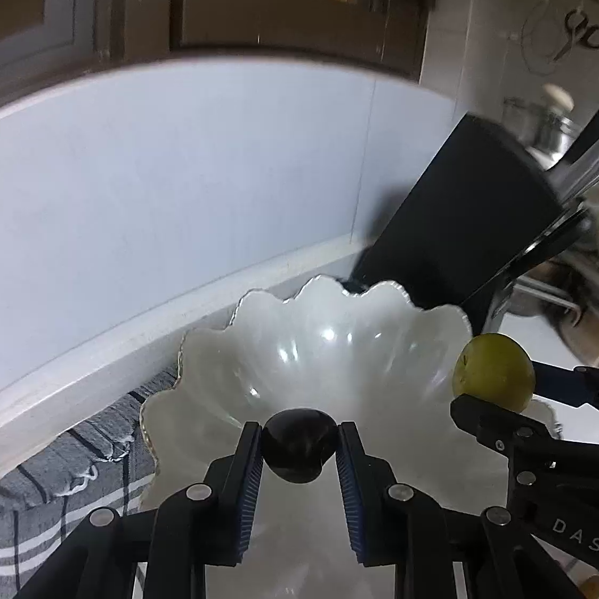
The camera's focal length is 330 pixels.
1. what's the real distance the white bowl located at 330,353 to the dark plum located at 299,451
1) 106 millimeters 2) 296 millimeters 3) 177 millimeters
3) 177 millimeters
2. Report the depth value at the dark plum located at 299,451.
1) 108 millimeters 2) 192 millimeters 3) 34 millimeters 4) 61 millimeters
1) 108 millimeters
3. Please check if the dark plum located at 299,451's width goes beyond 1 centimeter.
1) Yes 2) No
1) Yes
